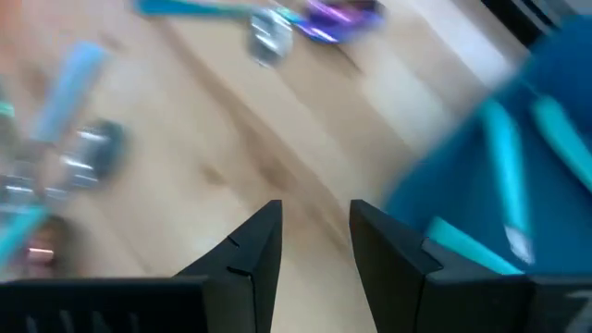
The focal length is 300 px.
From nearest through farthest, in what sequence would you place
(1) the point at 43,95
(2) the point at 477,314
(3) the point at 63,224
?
1. (2) the point at 477,314
2. (3) the point at 63,224
3. (1) the point at 43,95

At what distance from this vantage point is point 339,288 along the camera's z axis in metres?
0.23

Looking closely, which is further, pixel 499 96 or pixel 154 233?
pixel 499 96

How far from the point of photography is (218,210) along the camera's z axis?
0.23 metres

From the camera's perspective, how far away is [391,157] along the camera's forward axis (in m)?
0.24

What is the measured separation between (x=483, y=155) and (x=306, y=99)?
150mm

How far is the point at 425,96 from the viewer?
0.822ft

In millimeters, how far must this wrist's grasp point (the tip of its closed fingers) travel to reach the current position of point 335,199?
128

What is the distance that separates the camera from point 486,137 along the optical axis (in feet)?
0.80

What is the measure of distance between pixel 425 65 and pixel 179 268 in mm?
256

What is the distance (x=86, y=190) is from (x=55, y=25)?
0.14 meters

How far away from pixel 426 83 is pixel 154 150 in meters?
0.23

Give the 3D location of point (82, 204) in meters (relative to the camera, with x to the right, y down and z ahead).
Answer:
(-0.164, 0.030, 0.231)

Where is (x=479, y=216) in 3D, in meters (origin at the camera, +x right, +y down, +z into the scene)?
(0.144, 0.040, 0.234)

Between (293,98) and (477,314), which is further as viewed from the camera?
(293,98)

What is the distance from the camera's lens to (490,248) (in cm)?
23.1

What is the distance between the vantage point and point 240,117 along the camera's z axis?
244 mm

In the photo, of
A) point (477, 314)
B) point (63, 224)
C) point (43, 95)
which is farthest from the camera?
point (43, 95)

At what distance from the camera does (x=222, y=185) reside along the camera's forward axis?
0.772 feet

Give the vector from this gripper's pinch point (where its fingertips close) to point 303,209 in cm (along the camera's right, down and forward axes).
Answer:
(-0.4, 1.5, 12.5)

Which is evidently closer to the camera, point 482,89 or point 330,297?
point 330,297

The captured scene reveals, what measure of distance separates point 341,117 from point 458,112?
0.10m

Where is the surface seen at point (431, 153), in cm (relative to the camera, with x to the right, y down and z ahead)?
(11.0, -1.0, 24.3)

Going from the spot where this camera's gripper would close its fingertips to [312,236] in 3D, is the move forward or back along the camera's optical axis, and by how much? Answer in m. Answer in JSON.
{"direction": "forward", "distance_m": 0.122}

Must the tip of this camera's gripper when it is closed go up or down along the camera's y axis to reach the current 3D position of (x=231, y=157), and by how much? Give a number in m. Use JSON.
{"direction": "up", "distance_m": 0.025}

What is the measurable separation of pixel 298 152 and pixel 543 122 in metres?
0.19

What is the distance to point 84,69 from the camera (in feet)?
0.81
